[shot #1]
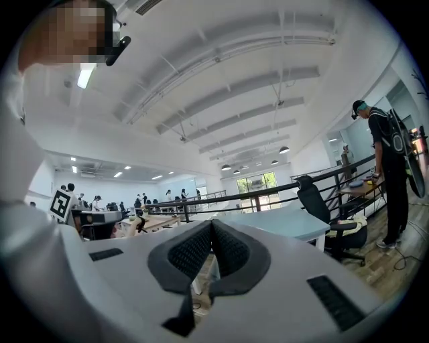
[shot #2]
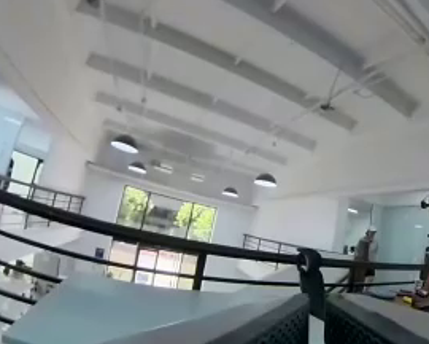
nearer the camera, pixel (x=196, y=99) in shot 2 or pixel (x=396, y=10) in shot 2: pixel (x=396, y=10) in shot 2
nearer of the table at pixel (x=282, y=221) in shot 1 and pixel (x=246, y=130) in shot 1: the table at pixel (x=282, y=221) in shot 1
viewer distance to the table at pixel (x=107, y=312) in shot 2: 0.88 meters
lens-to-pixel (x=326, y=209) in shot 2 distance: 5.07 meters
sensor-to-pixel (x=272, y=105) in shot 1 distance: 3.23 meters
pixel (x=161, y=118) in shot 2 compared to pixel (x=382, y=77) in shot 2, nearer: pixel (x=382, y=77) in shot 2
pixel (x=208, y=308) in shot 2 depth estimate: 1.13 meters
